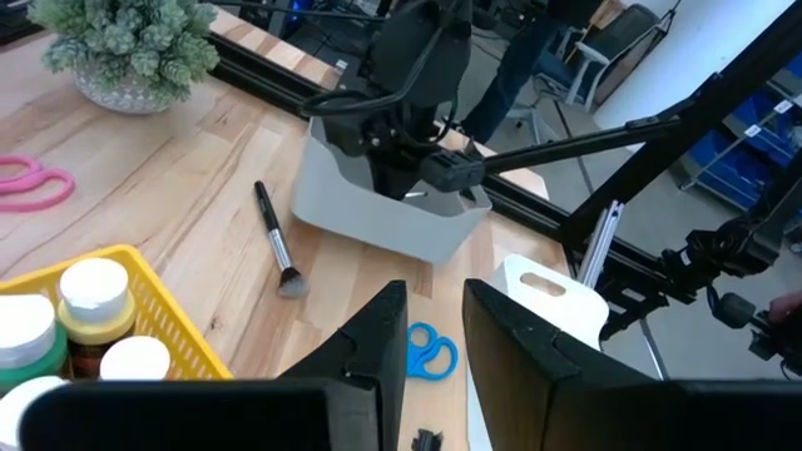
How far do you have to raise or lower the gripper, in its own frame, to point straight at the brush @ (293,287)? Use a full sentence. The up/down offset of the brush @ (293,287) from the tool axis, in gripper coordinates, is 118 mm down.
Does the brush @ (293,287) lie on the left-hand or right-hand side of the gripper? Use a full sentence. The brush @ (293,287) is positioned to the gripper's left.
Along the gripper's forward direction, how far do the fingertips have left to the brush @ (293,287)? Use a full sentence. Ignoring sideways offset, the brush @ (293,287) is ahead of the fingertips along the approach axis by 228 mm.
